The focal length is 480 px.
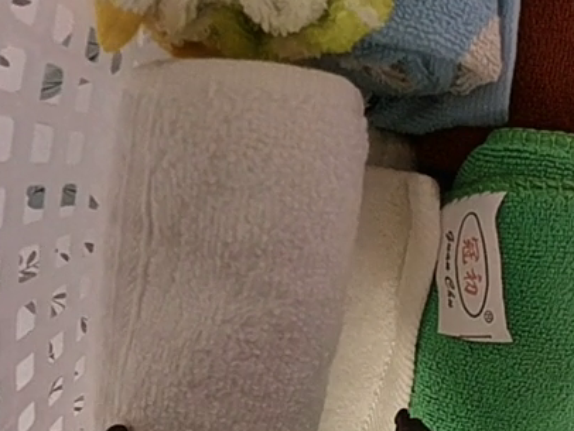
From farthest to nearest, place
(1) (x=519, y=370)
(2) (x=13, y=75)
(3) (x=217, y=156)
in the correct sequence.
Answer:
(1) (x=519, y=370) > (3) (x=217, y=156) > (2) (x=13, y=75)

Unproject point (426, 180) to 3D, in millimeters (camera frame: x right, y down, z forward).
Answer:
(36, -9, 122)

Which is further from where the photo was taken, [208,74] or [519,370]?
[519,370]

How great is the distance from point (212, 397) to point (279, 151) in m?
0.046

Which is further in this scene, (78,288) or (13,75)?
(78,288)

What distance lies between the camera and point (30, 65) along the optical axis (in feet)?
0.204

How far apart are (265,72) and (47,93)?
3.6 cm

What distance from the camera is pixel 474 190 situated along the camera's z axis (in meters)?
0.112

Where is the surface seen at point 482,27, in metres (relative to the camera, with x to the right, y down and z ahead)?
(0.043, -0.040, 0.093)

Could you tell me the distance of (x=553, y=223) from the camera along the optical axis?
0.096 metres

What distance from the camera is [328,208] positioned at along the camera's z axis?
3.30 inches

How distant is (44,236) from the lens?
3.08 inches

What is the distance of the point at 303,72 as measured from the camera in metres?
0.081

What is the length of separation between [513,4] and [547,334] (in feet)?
0.259

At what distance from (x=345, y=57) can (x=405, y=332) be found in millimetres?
71

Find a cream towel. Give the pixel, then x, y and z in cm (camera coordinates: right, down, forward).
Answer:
[242,274], at (-0.7, 1.0, 8.1)

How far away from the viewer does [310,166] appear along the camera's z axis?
3.21 inches

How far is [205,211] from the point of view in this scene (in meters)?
0.080
